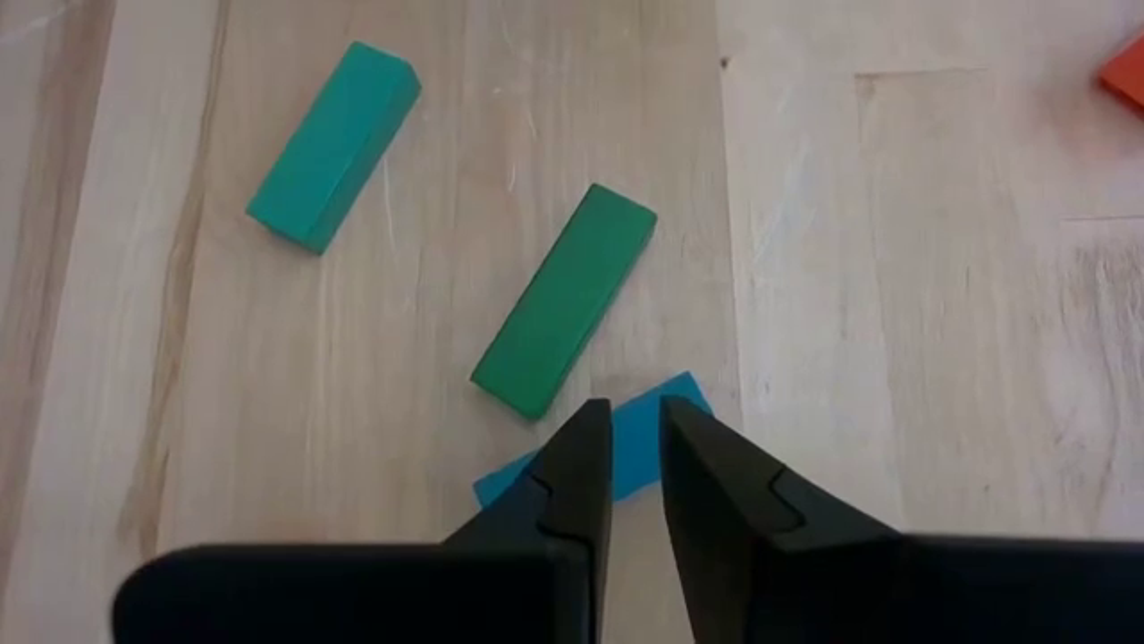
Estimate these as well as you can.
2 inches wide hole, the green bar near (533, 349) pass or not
Yep.
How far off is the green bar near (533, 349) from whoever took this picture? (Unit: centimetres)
The green bar near (533, 349) sits about 18 centimetres away.
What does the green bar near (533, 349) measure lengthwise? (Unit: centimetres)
Maybe 7 centimetres.
